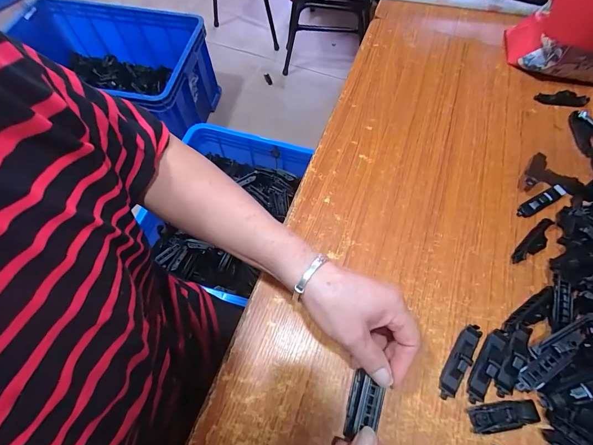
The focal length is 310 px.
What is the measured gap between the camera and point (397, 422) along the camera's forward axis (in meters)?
0.312

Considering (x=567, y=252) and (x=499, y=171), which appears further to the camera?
(x=499, y=171)

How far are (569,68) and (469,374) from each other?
50.2 centimetres

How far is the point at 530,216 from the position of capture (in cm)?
40.4

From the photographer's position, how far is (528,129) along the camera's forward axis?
46.3 centimetres

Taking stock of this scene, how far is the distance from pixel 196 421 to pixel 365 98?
477mm

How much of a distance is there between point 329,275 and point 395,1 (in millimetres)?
604

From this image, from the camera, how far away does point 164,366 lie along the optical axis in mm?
368

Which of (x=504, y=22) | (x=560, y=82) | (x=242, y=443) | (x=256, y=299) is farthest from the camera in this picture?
(x=504, y=22)

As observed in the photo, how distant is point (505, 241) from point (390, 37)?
40.8cm

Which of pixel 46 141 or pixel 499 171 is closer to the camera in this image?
pixel 46 141

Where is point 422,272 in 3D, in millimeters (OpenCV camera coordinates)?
(154, 60, 375)

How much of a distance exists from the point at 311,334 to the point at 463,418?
171mm

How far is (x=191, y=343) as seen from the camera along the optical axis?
1.324 ft

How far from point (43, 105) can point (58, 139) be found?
0.068 feet

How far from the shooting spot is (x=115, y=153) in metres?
0.261

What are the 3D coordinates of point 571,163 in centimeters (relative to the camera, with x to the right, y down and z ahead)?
(40.9, -8.9, 44.3)

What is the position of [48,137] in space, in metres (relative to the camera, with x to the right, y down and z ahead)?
(-0.152, -0.053, 0.193)

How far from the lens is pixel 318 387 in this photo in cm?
32.5

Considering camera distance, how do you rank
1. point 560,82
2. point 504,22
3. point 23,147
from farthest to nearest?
point 504,22
point 560,82
point 23,147

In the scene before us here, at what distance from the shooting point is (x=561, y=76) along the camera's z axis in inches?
19.26

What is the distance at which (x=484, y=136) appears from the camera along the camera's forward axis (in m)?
0.462

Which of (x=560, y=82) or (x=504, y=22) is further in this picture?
(x=504, y=22)
